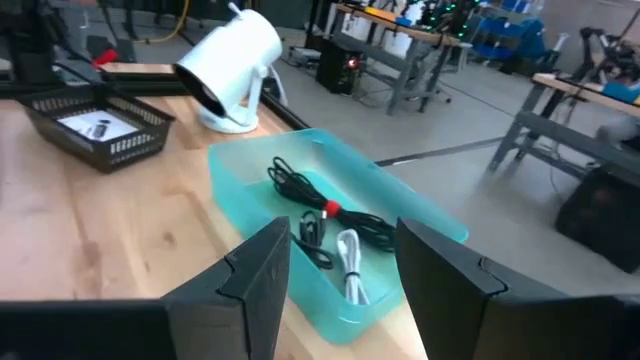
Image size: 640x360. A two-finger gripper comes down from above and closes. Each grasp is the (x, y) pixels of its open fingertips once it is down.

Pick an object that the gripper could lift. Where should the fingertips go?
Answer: [[291, 314], [338, 287]]

